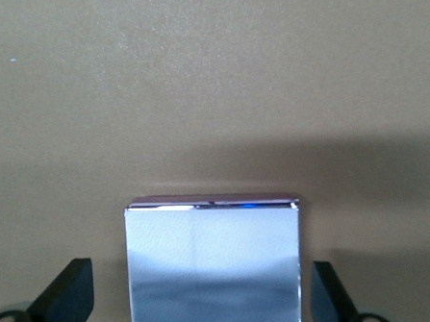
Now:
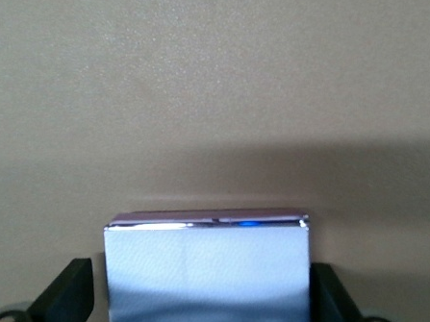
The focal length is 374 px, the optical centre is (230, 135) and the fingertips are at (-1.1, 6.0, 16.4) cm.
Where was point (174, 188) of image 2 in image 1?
[181, 176]
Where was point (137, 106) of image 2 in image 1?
[147, 105]
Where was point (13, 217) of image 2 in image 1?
[41, 203]
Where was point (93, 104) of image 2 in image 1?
[110, 104]
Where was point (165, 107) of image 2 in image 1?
[173, 106]
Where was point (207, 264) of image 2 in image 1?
[212, 239]
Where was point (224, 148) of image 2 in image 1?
[224, 141]
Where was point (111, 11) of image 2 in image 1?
[124, 23]
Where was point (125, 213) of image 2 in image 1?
[142, 197]
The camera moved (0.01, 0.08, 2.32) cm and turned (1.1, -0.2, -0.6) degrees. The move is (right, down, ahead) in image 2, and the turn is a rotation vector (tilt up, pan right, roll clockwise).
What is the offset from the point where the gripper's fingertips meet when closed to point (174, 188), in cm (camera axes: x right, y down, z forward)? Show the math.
Same point in image 1: (181, 176)
Lens distortion: small
With the camera's turn undone = (181, 176) rotated by (-1.1, 0.2, 0.6) degrees = (182, 183)
Disparity in x = 182 − 174 = 8 px, too small to triangulate
Estimated depth ≈ 14.9 cm
Right of the camera = (x − centre x) × depth / focal length = (174 − 230) × 14.9 / 374 = -2.2 cm
Down from the camera = (y − centre y) × depth / focal length = (188 − 135) × 14.9 / 374 = 2.1 cm
Offset = (right, down, depth) − fingertips = (-2.2, 2.1, 14.9) − (-1.1, 6.0, 16.4) = (-1.1, -3.9, -1.5) cm
Between the fingers? no
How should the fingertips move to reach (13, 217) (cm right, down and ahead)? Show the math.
Same point in image 1: (41, 203)
Lens distortion: small
With the camera's turn undone = (41, 203) rotated by (-1.1, 0.2, 0.6) degrees = (41, 208)
Disparity in x = 41 − 13 = 28 px
Pixels from centre = 41 − 230 = -189 px
Depth = (focal length × move right − pixels from centre × move ahead) / disparity = (374 × 0.01 − (-189) × 2.32) / 28 = (3.74 − (-438.48)) / 28 = 442.22 / 28 = 15.8 cm
Right of the camera = (x − centre x) × depth / focal length = (13 − 230) × 15.8 / 374 = -9.2 cm
Down from the camera = (y − centre y) × depth / focal length = (217 − 135) × 15.8 / 374 = 3.5 cm
Offset = (right, down, depth) − fingertips = (-9.2, 3.5, 15.8) − (-1.1, 6.0, 16.4) = (-8.1, -2.5, -0.6) cm
Between the fingers? no
